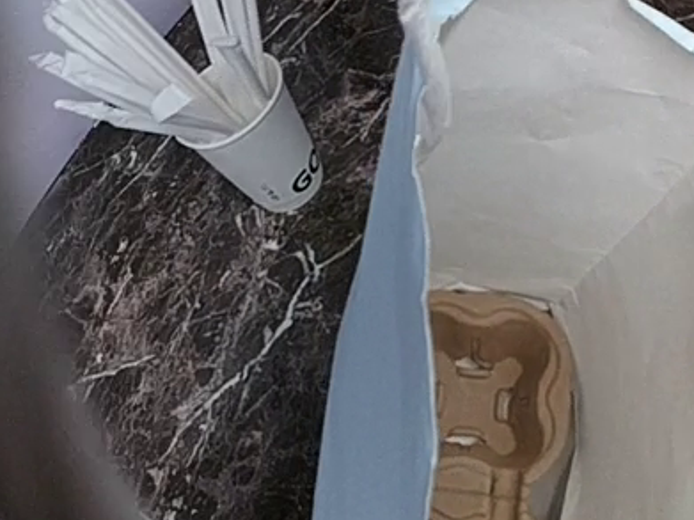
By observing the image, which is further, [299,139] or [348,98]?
[348,98]

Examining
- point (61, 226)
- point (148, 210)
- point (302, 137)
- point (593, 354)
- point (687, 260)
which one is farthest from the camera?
point (61, 226)

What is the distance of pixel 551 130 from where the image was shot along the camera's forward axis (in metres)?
0.209

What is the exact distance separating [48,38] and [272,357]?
1.495ft

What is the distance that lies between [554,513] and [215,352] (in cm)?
27.1

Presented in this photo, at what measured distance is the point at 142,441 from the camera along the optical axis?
0.442m

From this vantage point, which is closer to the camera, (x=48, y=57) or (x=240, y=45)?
(x=48, y=57)

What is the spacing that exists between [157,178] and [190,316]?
0.542ft

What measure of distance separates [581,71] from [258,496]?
1.091ft

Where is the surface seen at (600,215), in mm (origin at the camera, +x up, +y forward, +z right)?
(19, 245, 108)

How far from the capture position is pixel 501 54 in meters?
0.181

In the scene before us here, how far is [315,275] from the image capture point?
450mm

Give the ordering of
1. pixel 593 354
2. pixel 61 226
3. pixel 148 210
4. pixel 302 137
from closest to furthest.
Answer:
pixel 593 354 < pixel 302 137 < pixel 148 210 < pixel 61 226

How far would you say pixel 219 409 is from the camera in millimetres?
429

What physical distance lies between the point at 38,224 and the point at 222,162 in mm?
322

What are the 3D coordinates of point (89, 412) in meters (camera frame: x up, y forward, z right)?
(-0.127, 0.473, -0.218)

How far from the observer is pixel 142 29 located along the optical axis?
387mm

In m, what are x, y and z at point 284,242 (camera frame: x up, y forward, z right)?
(0.014, 0.475, -0.048)

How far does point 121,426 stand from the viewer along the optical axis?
17.88 inches

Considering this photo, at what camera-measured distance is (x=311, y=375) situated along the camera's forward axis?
1.361 ft

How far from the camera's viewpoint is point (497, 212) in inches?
10.48

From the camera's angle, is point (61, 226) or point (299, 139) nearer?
point (299, 139)

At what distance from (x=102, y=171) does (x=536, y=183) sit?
50.6 centimetres
